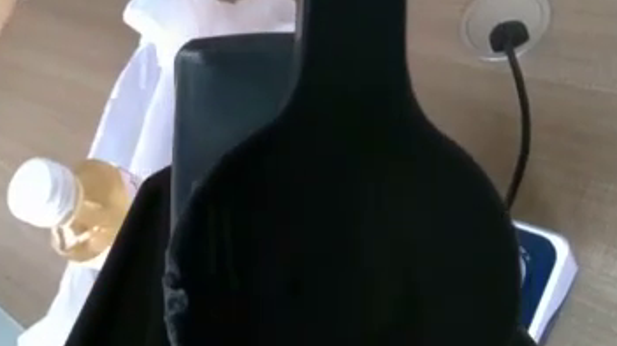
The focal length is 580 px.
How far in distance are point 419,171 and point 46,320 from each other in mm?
420

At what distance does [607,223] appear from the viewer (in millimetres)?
354

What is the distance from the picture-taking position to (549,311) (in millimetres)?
334

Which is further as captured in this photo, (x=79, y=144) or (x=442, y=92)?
(x=79, y=144)

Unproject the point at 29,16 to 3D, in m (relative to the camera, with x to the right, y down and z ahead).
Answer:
(-0.342, -0.193, 0.672)

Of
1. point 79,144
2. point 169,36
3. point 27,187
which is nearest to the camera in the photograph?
point 27,187

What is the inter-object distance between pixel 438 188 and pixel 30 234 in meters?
0.551

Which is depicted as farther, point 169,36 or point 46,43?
point 46,43

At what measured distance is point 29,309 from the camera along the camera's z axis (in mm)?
498

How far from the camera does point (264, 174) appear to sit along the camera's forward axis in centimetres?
6.5

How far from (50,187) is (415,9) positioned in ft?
0.974

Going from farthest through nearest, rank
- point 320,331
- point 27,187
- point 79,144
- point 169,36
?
point 79,144, point 169,36, point 27,187, point 320,331

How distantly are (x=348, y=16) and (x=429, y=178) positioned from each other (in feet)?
0.070

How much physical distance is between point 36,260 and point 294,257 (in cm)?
52.8

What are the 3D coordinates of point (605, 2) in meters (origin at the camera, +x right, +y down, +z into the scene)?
(0.183, -0.106, 0.401)

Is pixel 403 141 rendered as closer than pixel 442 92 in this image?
Yes

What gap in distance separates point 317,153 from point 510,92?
365 mm

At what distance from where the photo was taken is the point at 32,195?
31.6cm

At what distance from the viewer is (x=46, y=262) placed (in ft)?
1.676

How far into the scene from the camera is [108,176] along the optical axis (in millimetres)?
356

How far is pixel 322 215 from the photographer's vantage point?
0.066 meters

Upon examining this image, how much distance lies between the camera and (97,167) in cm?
35.4

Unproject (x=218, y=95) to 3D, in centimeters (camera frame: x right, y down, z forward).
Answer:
(-1.6, -1.3, 9.9)
